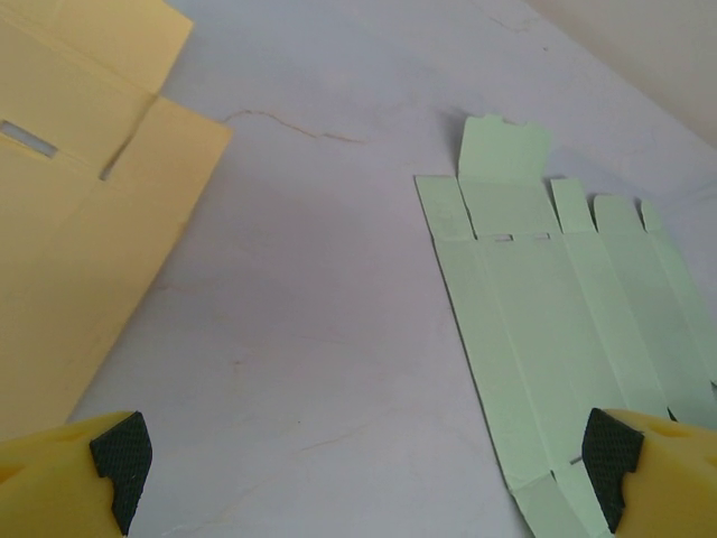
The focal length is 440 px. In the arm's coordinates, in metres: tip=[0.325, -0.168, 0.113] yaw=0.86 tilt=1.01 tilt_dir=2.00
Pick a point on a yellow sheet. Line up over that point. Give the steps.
Yellow sheet: pixel (67, 223)
Where the gripper would land: (229, 450)
Offset right in the picture ≈ -0.071 m
Offset up in the picture ≈ 0.076 m
Picture right, in the arm's axes = (cos(yaw), sin(yaw)) = (cos(0.86), sin(0.86)) = (0.652, 0.758)
Picture up, in the arm's axes = (-sin(yaw), cos(yaw)) = (-0.758, 0.652)
Move = offset right × picture right + offset up × picture up = -0.071 × (0.652, 0.758) + 0.076 × (-0.758, 0.652) = (-0.104, -0.004) m
Goal = tip + move = (0.325, -0.168) + (-0.104, -0.004) = (0.221, -0.172) m
Distance to move = √((-0.104)² + (-0.004)²) = 0.104 m
Lined up to begin with (within 0.02 m)? 0.104 ≥ 0.02, so no
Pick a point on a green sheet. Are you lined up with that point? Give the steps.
Green sheet: pixel (560, 303)
Where the gripper would land: (229, 450)
Offset right in the picture ≈ 0.224 m
Offset up in the picture ≈ 0.099 m
Picture right, in the arm's axes = (cos(yaw), sin(yaw)) = (cos(0.86), sin(0.86)) = (0.652, 0.758)
Picture up, in the arm's axes = (-sin(yaw), cos(yaw)) = (-0.758, 0.652)
Move = offset right × picture right + offset up × picture up = 0.224 × (0.652, 0.758) + 0.099 × (-0.758, 0.652) = (0.071, 0.234) m
Goal = tip + move = (0.325, -0.168) + (0.071, 0.234) = (0.396, 0.066) m
Distance to move = √(0.071² + 0.234²) = 0.245 m
Lined up (within 0.02 m)? 0.245 ≥ 0.02, so no
